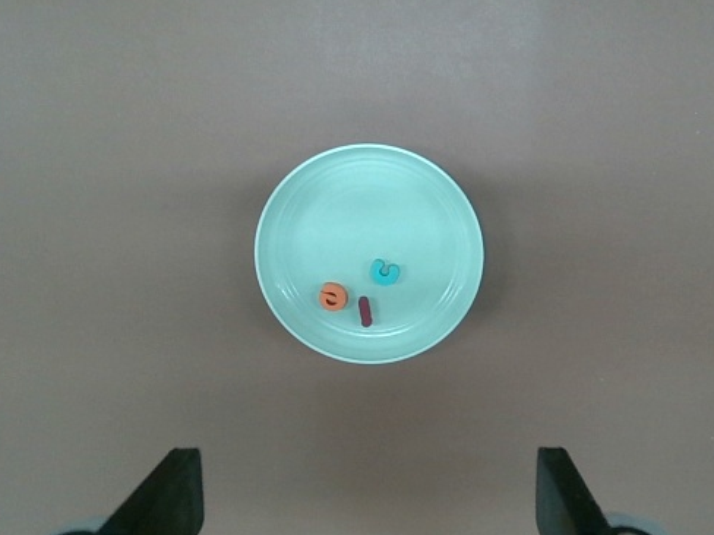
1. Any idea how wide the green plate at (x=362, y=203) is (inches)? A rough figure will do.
~8 in
